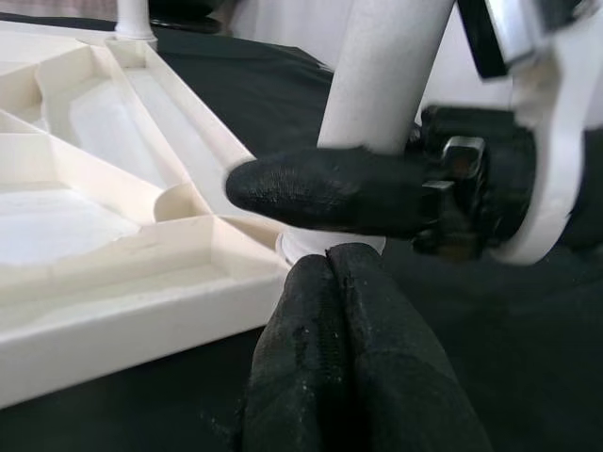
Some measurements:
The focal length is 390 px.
How far off is pixel <180, 408> from whoever took this picture? Roughly is fine. 7 inches from the camera.
How far off is pixel <500, 206> from whoever took this picture? Roughly is fine. 5 inches from the camera.
How far off is pixel <561, 100> from whoever took this picture? Roughly is fine. 5 inches from the camera.
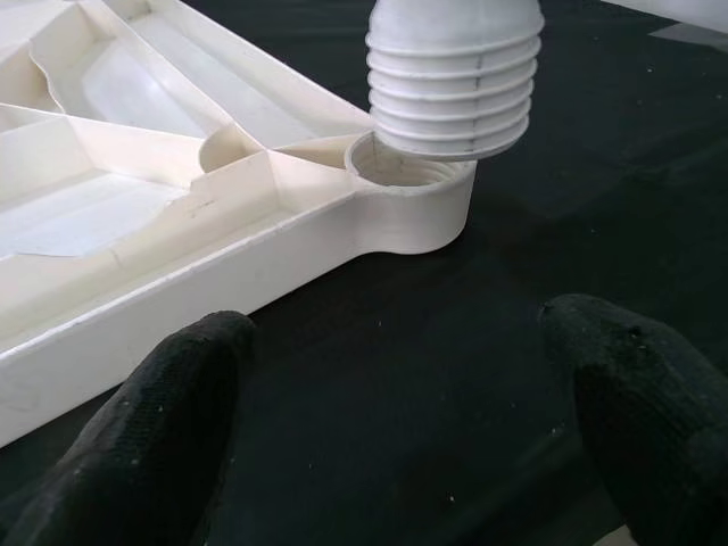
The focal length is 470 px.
How far off is pixel <493, 125> from whoever took this picture? Roughly is fine. 6 inches from the camera.
How far off is pixel <92, 267> from whoever took this picture? Roughly is fine. 8 inches from the camera.
How far off is pixel <490, 424> from whoever took this picture? Roughly is fine. 7 inches from the camera.
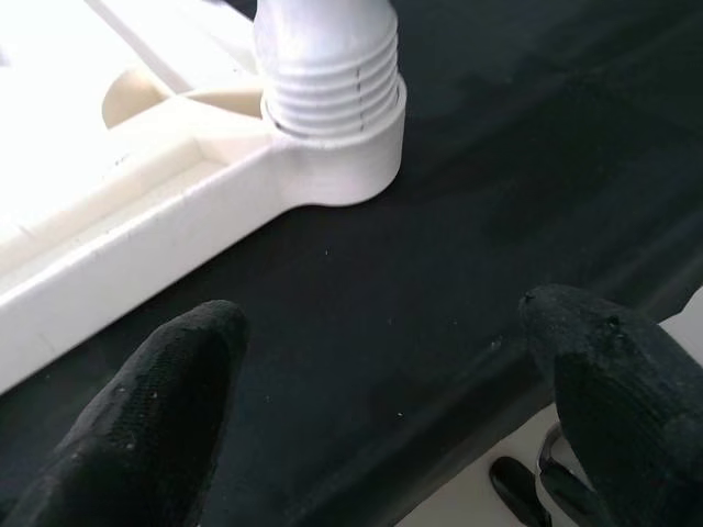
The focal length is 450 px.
How far off is pixel <71, 324> from whoever took this picture? Roughly is fine. 7 inches from the camera.
How far off is pixel <294, 463> from whoever took this picture? Roughly is fine. 7 inches from the camera.
How far off is pixel <63, 457> from whoever took this picture? Roughly is fine. 2 inches from the camera.
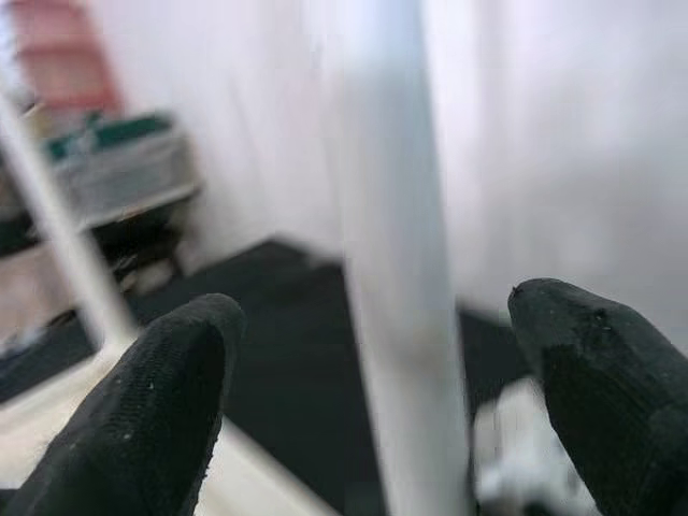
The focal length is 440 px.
How far off is pixel <574, 389> from whoever took this picture? Roughly is fine. 3 inches from the camera.
How far off is pixel <490, 46> from whoever took this picture? Roughly is fine. 21 inches from the camera.
How far off is pixel <214, 436> from whoever took this picture? Roughly is fine. 3 inches from the camera.
